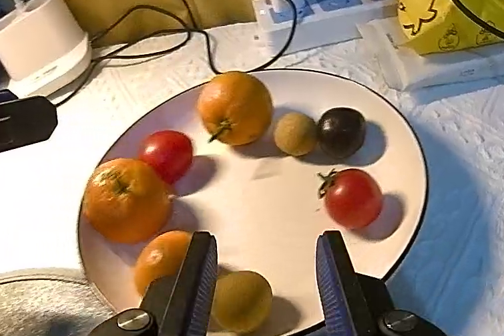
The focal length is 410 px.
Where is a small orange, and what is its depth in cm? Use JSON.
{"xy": [160, 258], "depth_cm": 16.3}
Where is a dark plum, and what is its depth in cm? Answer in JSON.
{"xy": [341, 133], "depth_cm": 21.4}
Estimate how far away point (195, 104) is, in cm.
26.2
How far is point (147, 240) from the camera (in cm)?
20.2
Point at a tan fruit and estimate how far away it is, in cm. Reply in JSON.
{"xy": [294, 133], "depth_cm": 22.1}
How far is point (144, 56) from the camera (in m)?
0.369
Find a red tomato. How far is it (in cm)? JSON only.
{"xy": [167, 154], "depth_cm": 22.5}
